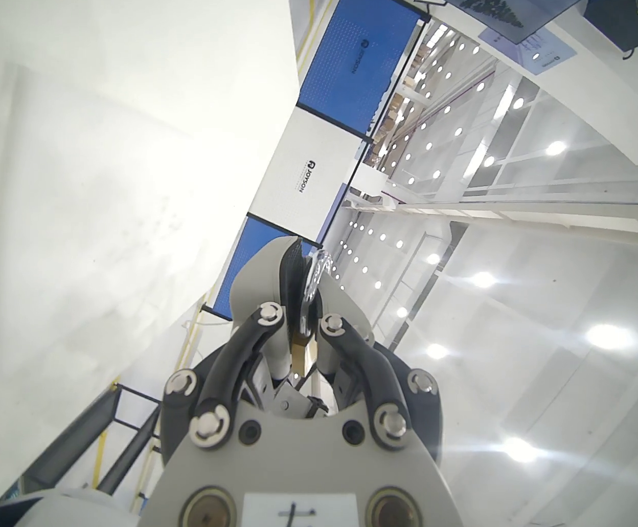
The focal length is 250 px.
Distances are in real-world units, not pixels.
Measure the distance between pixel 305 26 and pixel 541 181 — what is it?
25.445ft

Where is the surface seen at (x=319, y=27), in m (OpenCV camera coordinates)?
(0.014, -2.667, 2.626)

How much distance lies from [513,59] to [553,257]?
5521mm

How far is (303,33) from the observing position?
2383mm

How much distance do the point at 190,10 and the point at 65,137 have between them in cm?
13.4

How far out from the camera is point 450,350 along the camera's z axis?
7.548 m

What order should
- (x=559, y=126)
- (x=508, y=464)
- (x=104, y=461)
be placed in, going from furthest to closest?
(x=559, y=126)
(x=508, y=464)
(x=104, y=461)

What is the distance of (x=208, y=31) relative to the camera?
194 millimetres

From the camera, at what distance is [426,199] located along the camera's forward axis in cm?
1017.5

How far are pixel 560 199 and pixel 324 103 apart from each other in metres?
6.963

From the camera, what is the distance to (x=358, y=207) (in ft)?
37.767

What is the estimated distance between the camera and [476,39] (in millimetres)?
2514

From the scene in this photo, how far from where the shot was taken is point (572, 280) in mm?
5458

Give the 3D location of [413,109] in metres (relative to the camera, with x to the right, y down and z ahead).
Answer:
(4.301, -7.014, 11.040)

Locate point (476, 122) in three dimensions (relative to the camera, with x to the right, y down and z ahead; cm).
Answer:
(585.8, -523.8, 895.9)

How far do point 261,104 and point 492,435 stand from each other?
26.905 feet

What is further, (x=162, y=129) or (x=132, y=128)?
(x=162, y=129)

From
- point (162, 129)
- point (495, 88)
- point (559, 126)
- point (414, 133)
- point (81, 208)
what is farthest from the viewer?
point (414, 133)

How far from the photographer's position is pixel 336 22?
2.604 m

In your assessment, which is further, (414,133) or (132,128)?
(414,133)

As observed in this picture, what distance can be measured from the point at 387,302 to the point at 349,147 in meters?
8.269

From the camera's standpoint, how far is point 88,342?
237mm

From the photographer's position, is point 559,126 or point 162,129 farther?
point 559,126
